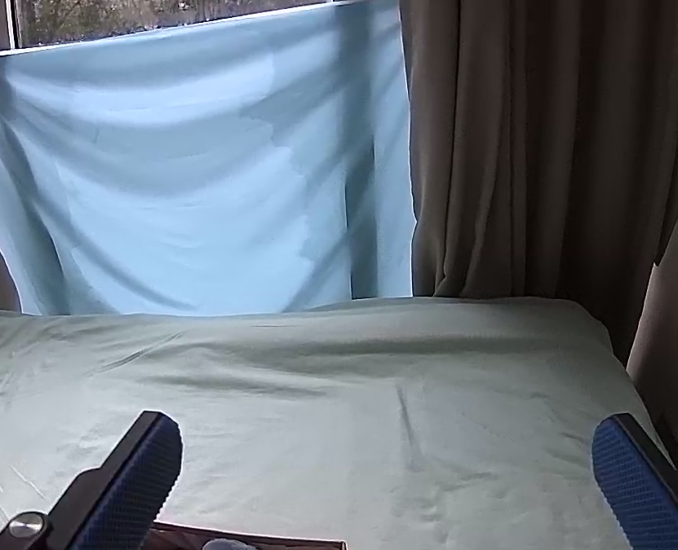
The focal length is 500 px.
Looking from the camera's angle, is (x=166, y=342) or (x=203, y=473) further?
(x=166, y=342)

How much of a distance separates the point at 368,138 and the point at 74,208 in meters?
0.77

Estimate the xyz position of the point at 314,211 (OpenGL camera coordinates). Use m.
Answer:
(-0.057, 0.146, -1.150)

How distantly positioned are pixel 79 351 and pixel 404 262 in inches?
30.59

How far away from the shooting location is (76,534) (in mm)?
73

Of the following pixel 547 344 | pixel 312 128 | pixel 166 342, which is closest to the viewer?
pixel 547 344

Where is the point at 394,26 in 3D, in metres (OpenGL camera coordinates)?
(0.107, 0.514, -0.942)

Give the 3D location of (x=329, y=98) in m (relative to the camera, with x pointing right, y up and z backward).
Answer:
(-0.025, 0.374, -1.017)

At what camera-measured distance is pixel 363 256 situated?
1218 mm

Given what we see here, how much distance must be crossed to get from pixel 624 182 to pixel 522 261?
275 mm

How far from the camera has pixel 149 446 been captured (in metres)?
0.10

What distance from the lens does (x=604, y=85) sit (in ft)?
2.63

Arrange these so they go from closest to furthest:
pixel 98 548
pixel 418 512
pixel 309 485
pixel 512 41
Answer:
pixel 98 548 → pixel 418 512 → pixel 309 485 → pixel 512 41

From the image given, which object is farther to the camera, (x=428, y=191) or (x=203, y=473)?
(x=428, y=191)

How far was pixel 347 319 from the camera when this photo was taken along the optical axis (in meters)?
0.92

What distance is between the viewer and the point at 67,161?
1098 millimetres

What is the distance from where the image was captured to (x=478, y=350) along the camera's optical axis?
0.85 metres

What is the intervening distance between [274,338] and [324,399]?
0.506 feet

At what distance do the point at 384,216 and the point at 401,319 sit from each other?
331mm

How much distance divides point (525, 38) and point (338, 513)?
822 mm

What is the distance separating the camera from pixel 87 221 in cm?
117.7

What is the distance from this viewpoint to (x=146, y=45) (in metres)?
0.97

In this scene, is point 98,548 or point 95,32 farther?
point 95,32
